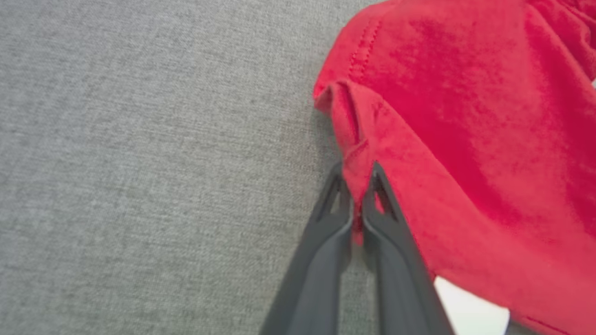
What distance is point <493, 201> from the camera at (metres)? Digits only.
0.133
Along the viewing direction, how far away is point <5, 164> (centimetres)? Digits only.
12.2
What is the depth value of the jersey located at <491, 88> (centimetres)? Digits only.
12.8
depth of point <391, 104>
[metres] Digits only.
0.133
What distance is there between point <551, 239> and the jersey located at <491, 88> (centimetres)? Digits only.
7.1
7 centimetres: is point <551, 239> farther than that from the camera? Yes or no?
Yes
